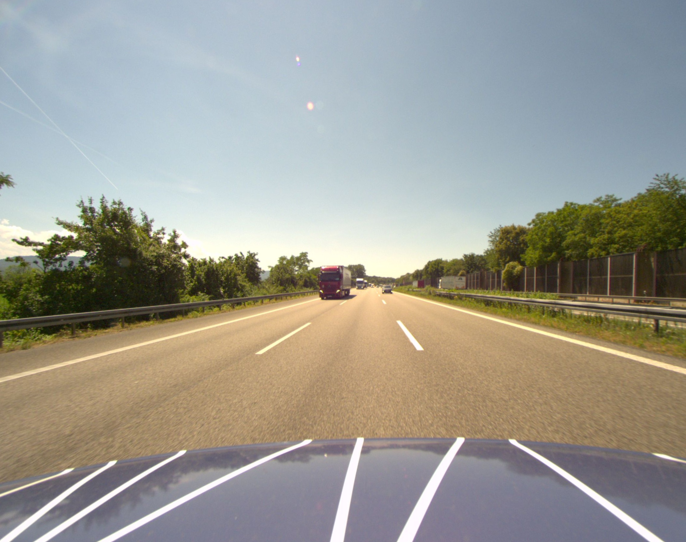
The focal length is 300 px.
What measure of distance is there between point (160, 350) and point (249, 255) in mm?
33237

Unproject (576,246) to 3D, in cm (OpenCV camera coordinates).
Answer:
(3117, -323, 3788)

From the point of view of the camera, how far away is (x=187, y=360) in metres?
7.07

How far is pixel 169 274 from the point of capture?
1834 cm

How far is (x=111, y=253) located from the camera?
52.7 feet

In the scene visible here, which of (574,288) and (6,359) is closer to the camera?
(6,359)

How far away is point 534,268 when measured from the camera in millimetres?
49567

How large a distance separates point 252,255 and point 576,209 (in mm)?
47202

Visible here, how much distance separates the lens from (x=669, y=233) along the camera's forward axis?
2797 centimetres

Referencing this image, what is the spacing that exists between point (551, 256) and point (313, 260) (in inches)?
1980

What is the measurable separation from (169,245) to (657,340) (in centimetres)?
2297

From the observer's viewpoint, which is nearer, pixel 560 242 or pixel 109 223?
pixel 109 223

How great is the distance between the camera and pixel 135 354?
7981 mm

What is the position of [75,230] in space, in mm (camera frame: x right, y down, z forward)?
(-12946, -1912, 15422)

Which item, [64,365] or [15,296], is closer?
[64,365]

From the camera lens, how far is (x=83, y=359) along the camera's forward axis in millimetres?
7551

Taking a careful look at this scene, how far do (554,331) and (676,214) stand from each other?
31.8 m

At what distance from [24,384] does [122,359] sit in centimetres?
184

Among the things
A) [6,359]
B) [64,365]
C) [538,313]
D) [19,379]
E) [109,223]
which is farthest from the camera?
[109,223]

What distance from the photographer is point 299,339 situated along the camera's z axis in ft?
30.8

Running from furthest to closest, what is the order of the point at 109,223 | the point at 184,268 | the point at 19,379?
the point at 184,268
the point at 109,223
the point at 19,379

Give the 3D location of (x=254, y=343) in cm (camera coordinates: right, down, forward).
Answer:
(-262, 220, 890)

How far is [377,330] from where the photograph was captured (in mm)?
10572
